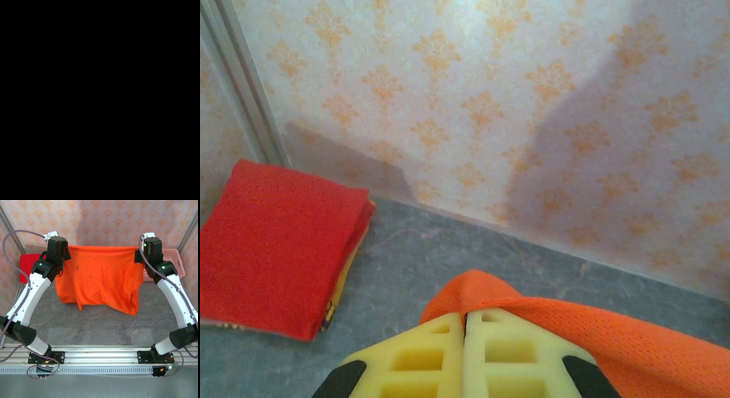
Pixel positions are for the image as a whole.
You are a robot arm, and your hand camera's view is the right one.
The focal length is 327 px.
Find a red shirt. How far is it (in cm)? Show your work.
Position in the image: (275, 244)
Opposite edges: (258, 330), (299, 172)
Apparent size = √((299 − 258)² + (330 − 172)²) = 163 px
Real size ≈ 21.8 cm
Depth = focal length × real size / apparent size = 327 × 21.8 / 163 = 43.7 cm
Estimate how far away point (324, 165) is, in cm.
60.1
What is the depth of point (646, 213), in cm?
49.0
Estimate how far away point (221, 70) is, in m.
0.456
